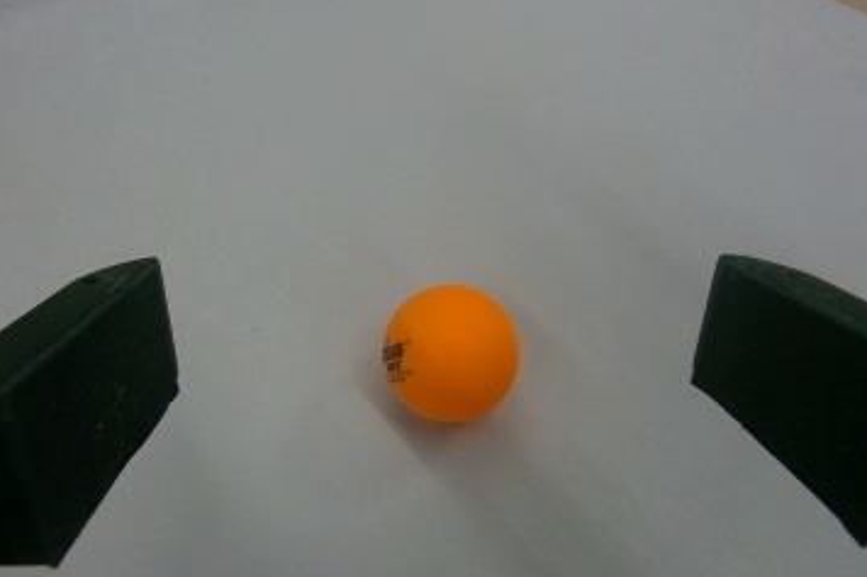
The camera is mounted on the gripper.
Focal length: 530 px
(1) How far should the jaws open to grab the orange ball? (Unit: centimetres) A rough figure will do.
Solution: 4 cm, roughly.
